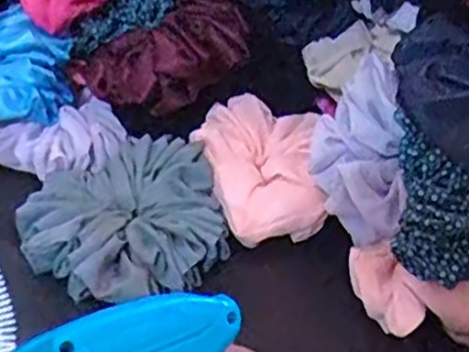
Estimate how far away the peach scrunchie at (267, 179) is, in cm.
46.4
